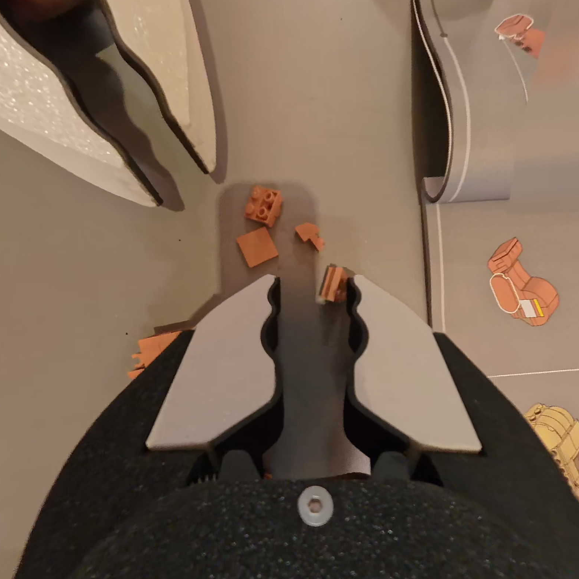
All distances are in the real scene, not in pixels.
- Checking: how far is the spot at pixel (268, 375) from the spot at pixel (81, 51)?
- 7.3 inches
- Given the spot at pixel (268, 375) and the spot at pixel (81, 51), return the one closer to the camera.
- the spot at pixel (268, 375)
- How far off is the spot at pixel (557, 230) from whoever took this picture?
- 5.6 inches
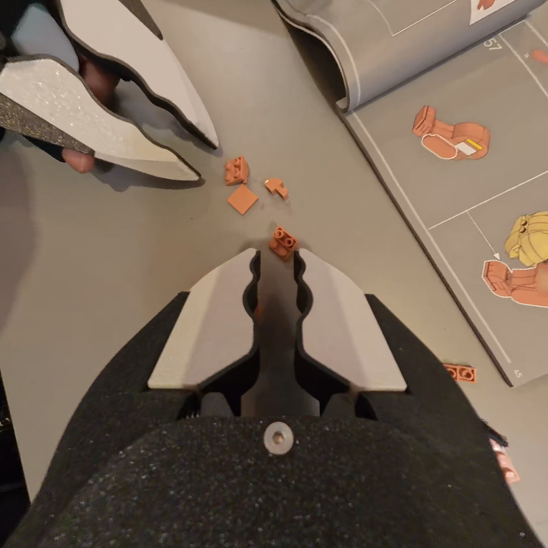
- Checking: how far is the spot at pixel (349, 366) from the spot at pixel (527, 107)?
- 7.7 inches
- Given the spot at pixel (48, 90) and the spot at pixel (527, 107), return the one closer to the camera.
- the spot at pixel (48, 90)
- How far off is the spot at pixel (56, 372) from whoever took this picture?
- 6.9 inches
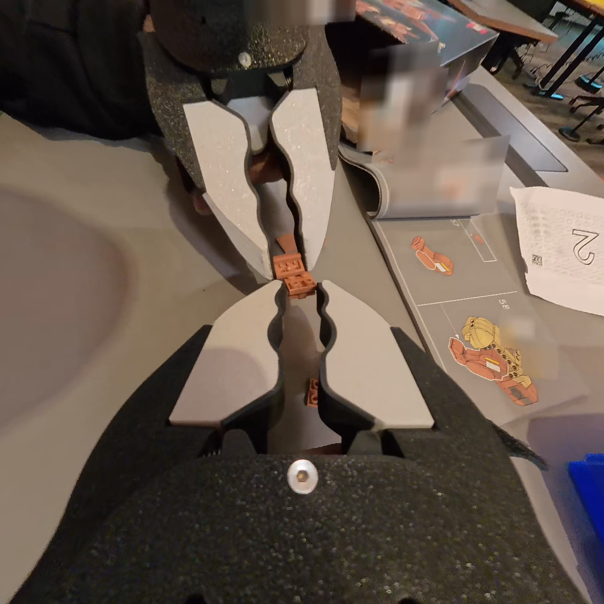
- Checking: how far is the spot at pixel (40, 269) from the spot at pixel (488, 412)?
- 12.2 inches
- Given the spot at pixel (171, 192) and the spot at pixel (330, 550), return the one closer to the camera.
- the spot at pixel (330, 550)
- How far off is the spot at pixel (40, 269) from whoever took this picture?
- 6.3 inches
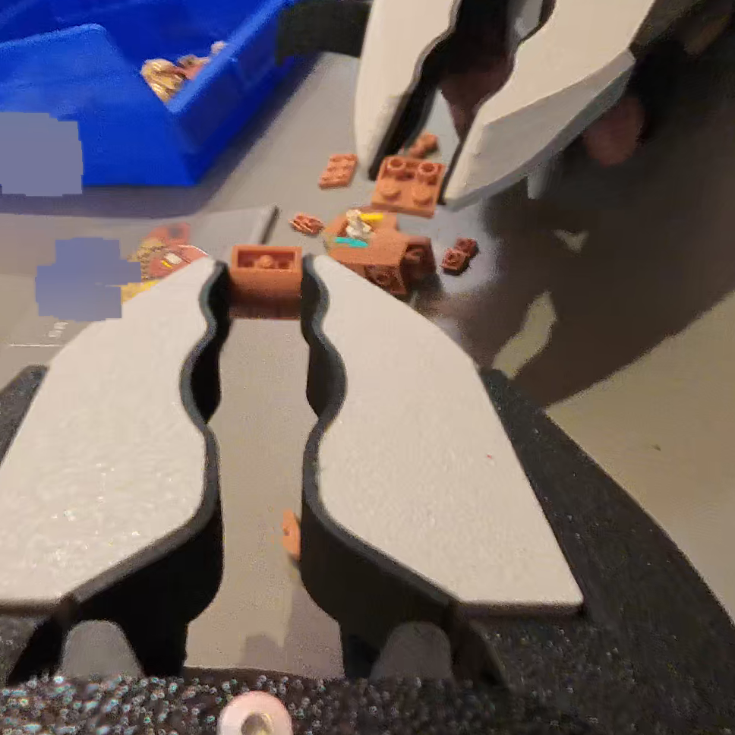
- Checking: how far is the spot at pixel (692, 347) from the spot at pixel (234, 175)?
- 9.6 inches
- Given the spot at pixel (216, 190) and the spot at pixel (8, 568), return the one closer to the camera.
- the spot at pixel (8, 568)
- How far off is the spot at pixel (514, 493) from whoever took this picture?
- 3.1 inches
